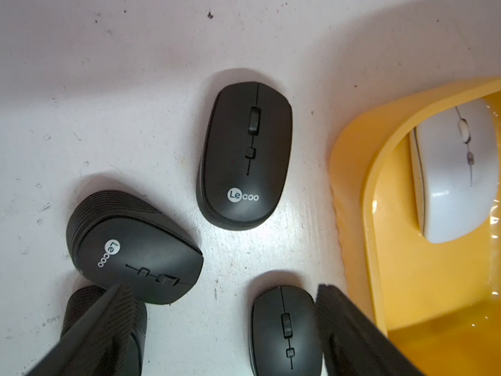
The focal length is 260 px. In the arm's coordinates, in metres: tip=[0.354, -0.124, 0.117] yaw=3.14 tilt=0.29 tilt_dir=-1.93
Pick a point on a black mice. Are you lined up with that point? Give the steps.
Black mice: pixel (286, 336)
Spot straight below the gripper: (209, 208)
Offset right in the picture ≈ 0.059 m
Offset up in the picture ≈ -0.104 m
Picture right, in the arm's axes = (cos(yaw), sin(yaw)) = (cos(3.14), sin(3.14)) = (-1.000, 0.002)
Picture up, in the arm's axes = (-sin(yaw), cos(yaw)) = (-0.002, -1.000)
Move = offset right × picture right + offset up × picture up = 0.059 × (-1.000, 0.002) + (-0.104) × (-0.002, -1.000) = (-0.059, 0.104) m
Target = tip + move = (0.354, -0.124) + (-0.059, 0.104) = (0.295, -0.020) m
Length of the move = √((-0.059)² + 0.104²) = 0.120 m
Lined up (within 0.02 m)? 0.120 ≥ 0.02, so no
